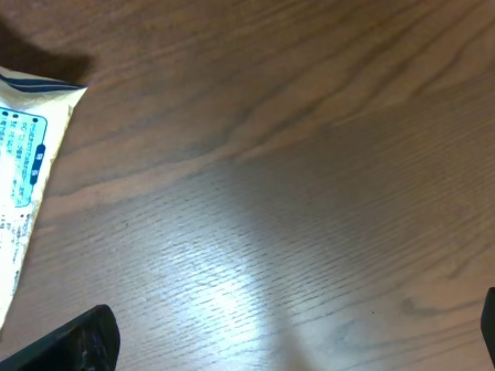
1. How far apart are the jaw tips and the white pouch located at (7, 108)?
~204 millimetres
